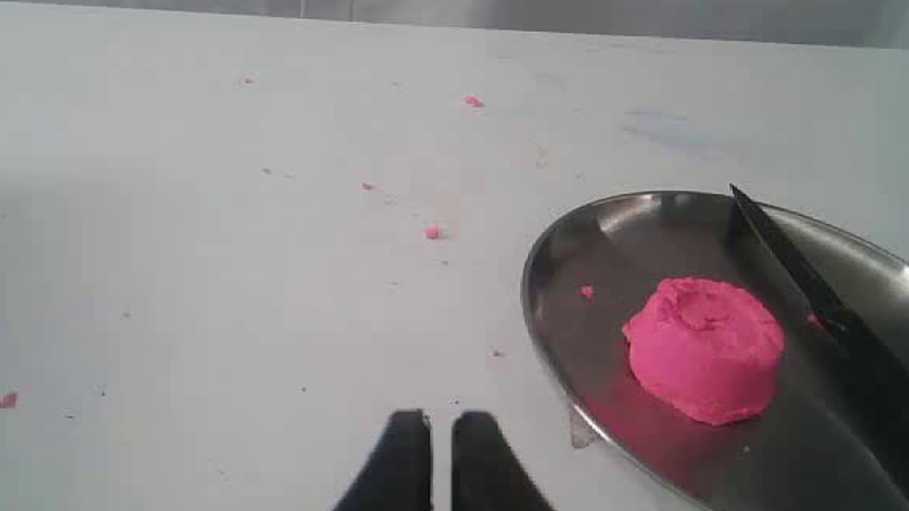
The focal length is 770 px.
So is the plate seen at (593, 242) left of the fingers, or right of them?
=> Right
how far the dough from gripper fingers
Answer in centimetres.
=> 25.1 cm
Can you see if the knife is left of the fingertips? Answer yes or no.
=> No
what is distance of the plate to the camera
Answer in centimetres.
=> 44.7 cm
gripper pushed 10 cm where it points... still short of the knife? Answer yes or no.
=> Yes
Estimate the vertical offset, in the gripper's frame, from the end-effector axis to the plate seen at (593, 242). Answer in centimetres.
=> 7.6 cm down
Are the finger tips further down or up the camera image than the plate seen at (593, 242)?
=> Down
